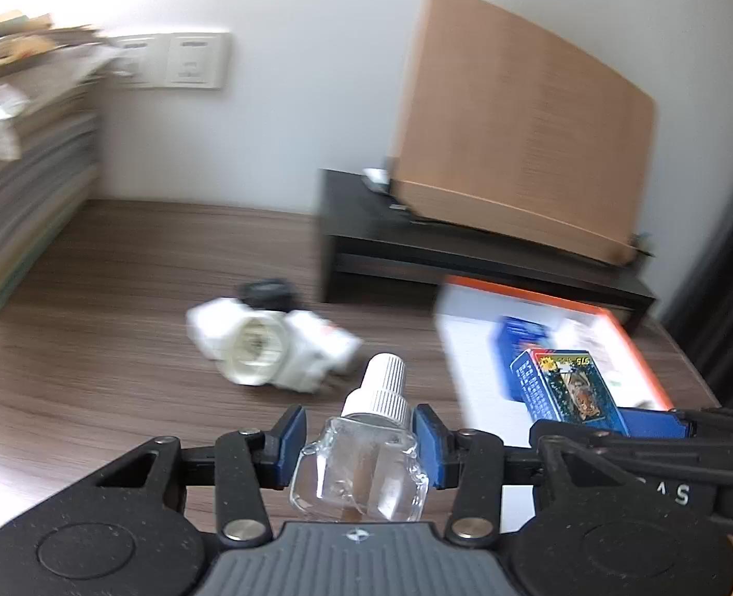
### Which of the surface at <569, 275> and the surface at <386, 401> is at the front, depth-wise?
The surface at <386, 401>

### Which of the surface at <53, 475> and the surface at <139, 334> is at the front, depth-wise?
The surface at <53, 475>

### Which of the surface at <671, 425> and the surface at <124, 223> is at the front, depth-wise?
The surface at <671, 425>

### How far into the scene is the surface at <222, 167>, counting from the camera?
Roughly 492 millimetres

